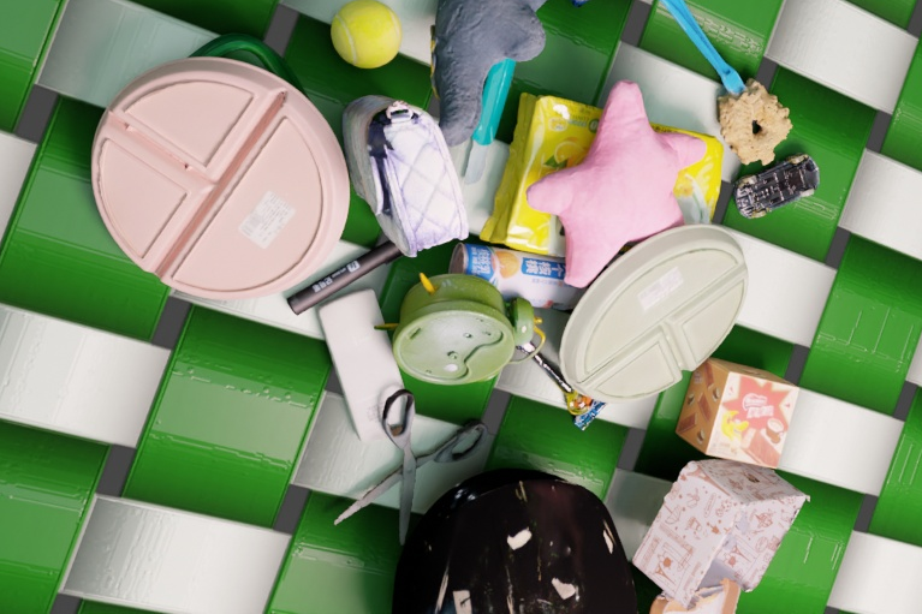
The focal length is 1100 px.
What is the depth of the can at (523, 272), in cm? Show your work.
Opposite edges: (449, 267), (583, 291)
True size across the view ≈ 13.8 cm
Size in pixels = √((583 − 449)² + (291 − 267)²) = 136 px
Distance from the camera = focal length × true size / size in pixels = 1100 × 13.8 / 136 = 111.6 cm
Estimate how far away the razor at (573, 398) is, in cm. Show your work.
Opposite edges: (520, 346), (594, 421)
True size across the view ≈ 11.1 cm
Size in pixels = √((594 − 520)² + (421 − 346)²) = 105 px
Distance from the camera = focal length × true size / size in pixels = 1100 × 11.1 / 105 = 116.3 cm
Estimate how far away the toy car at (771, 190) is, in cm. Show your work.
Opposite edges: (735, 205), (818, 168)
True size across the view ≈ 10.2 cm
Size in pixels = √((818 − 735)² + (205 − 168)²) = 91 px
Distance from the camera = focal length × true size / size in pixels = 1100 × 10.2 / 91 = 123.3 cm
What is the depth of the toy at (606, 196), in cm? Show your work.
Opposite edges: (693, 135), (569, 285)
True size across the view ≈ 19.0 cm
Size in pixels = √((693 − 569)² + (285 − 135)²) = 195 px
Distance from the camera = focal length × true size / size in pixels = 1100 × 19.0 / 195 = 107.2 cm
